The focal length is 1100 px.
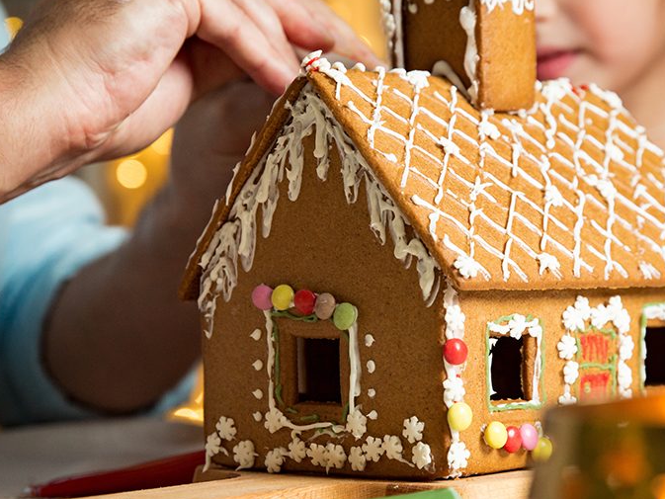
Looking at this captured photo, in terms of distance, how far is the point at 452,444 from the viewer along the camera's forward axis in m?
0.73

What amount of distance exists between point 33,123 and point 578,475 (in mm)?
511

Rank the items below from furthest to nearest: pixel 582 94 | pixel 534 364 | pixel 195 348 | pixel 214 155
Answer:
pixel 195 348 → pixel 214 155 → pixel 582 94 → pixel 534 364

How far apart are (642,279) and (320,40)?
37cm

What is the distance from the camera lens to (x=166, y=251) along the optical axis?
4.16ft

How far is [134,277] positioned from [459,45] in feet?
1.91

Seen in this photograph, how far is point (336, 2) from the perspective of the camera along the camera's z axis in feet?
9.34

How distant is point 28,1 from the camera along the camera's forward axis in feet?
8.28

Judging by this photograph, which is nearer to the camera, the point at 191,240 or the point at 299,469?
the point at 299,469

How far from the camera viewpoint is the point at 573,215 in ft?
2.63

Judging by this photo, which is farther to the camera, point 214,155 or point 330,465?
point 214,155

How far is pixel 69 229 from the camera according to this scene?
1541mm

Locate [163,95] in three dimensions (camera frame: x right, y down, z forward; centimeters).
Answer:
(-14, -13, 95)

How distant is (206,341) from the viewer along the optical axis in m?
0.88

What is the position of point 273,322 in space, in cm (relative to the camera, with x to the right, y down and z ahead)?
(-4, 5, 82)

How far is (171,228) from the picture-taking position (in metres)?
1.25

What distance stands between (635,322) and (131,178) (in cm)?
219

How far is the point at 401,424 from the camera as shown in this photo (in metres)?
0.75

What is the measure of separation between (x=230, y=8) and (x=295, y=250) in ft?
0.75

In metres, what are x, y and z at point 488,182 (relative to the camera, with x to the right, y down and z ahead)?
(0.11, -0.05, 0.78)

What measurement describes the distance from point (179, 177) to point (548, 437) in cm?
82

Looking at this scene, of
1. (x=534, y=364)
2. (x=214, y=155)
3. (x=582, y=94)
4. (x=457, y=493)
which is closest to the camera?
(x=457, y=493)

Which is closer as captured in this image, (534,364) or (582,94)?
(534,364)
